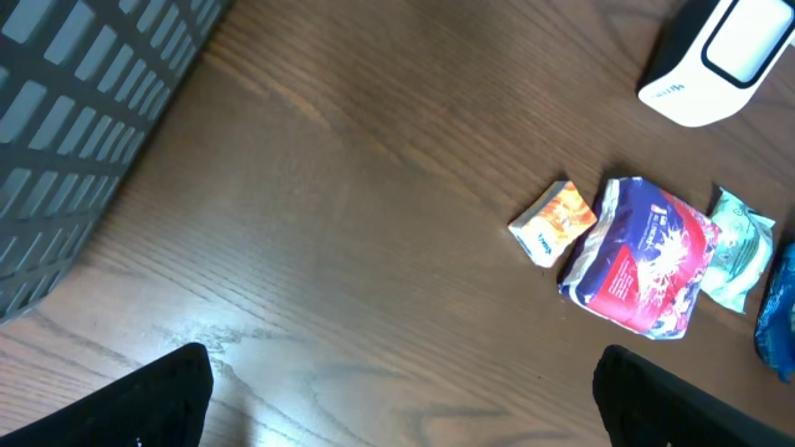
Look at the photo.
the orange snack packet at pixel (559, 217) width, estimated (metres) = 0.051
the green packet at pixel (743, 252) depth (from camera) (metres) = 0.427
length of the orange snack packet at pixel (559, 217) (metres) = 0.073
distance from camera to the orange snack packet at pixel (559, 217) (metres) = 0.384
